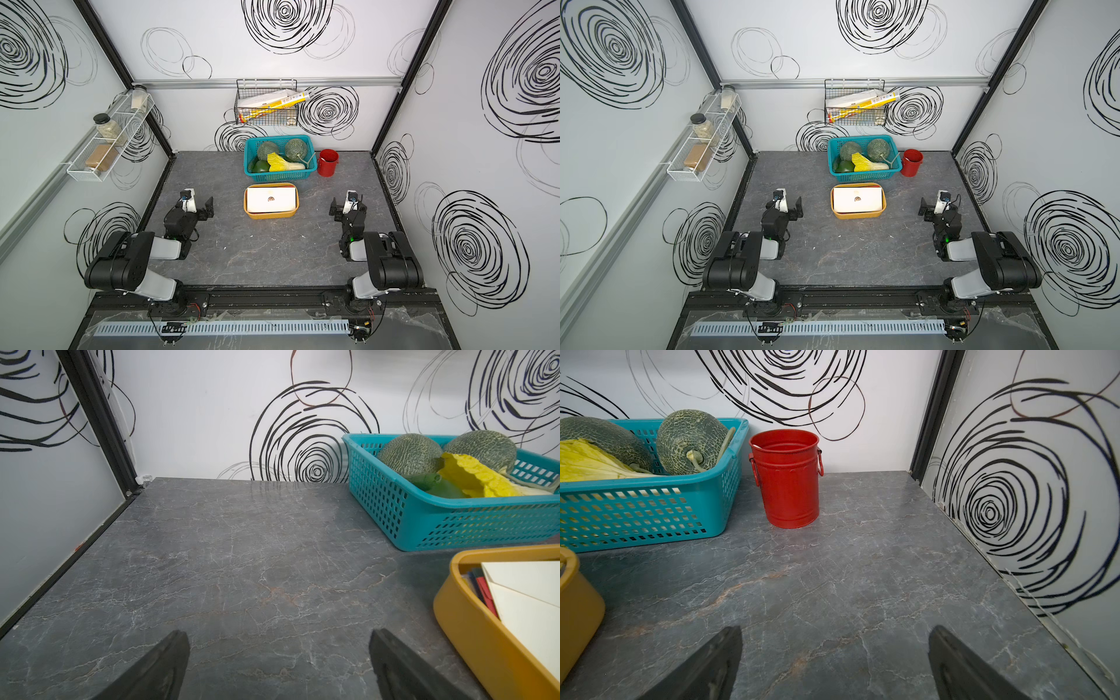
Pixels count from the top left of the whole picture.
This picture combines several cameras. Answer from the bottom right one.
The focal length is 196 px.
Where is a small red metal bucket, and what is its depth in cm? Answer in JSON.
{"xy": [790, 480], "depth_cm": 26.6}
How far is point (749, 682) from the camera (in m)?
0.16
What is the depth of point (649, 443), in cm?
38.2
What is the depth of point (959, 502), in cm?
39.8
